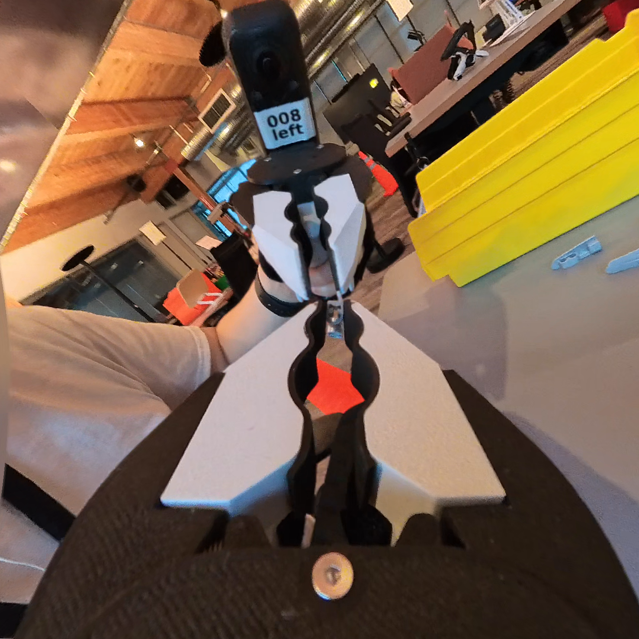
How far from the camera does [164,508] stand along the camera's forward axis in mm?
63

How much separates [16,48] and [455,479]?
383.6cm

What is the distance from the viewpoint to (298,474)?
0.229ft

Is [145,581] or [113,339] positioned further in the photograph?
[113,339]

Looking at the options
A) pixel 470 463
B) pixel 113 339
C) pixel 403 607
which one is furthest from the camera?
pixel 113 339

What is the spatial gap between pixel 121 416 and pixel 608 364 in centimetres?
38.6

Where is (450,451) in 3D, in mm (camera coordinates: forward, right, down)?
(70, 28, 28)

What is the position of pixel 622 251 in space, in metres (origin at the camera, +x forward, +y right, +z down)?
(0.269, 0.246, -0.054)

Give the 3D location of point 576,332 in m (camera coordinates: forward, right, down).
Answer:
(0.242, 0.189, 0.010)

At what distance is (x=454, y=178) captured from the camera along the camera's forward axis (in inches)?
20.06

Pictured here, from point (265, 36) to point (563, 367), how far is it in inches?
10.98

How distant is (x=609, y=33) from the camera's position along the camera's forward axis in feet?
11.139

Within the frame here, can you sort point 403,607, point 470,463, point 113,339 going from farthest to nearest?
point 113,339 → point 470,463 → point 403,607

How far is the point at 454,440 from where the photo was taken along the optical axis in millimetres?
72

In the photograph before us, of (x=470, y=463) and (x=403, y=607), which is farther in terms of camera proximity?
(x=470, y=463)

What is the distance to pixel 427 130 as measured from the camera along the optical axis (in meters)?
1.400

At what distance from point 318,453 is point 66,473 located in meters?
0.321

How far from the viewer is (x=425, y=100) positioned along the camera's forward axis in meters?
2.095

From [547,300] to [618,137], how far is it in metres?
0.145

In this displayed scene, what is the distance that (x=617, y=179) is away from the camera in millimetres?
300

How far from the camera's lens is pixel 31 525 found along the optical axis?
0.240m
